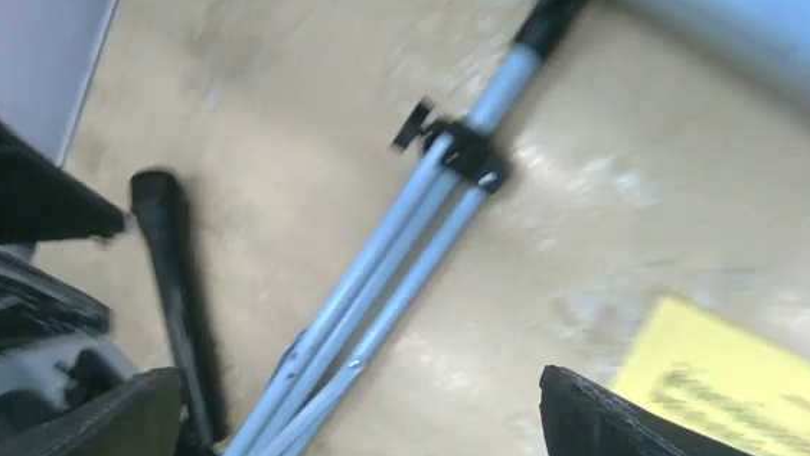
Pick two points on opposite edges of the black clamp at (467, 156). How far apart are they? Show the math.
Real size ≈ 7.5 cm
Edge pixels: (406, 121), (507, 180)
Apparent size = √((507 - 406)² + (180 - 121)²) = 117 px
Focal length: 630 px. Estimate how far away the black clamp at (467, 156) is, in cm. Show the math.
Depth = focal length × real size / apparent size = 630 × 7.5 / 117 = 40.4 cm
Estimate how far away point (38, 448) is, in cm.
9.4
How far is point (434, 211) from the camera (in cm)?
41.3
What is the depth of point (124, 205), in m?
0.588
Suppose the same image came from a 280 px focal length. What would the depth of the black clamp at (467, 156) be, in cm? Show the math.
Depth = focal length × real size / apparent size = 280 × 7.5 / 117 = 17.9 cm
